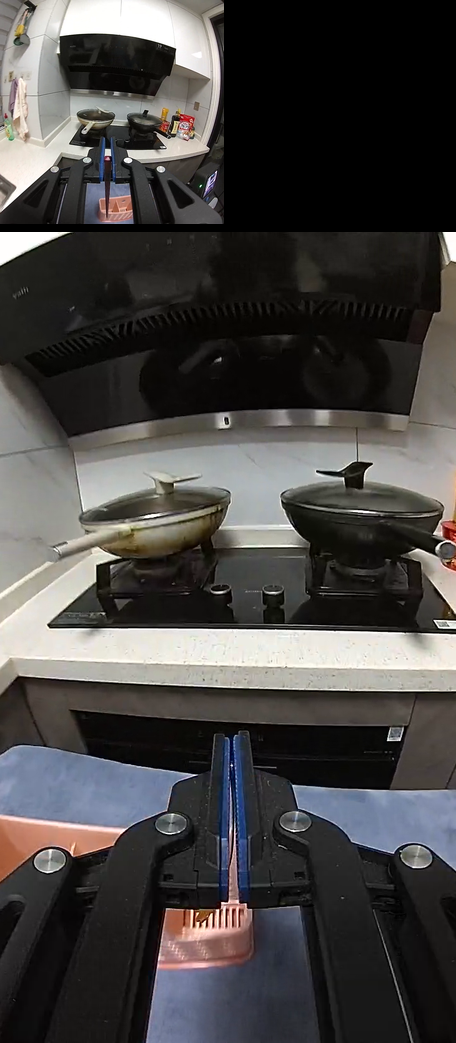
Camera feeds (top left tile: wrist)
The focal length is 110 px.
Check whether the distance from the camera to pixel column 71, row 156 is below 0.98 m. Yep.
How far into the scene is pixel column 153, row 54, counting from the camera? 0.660 m.
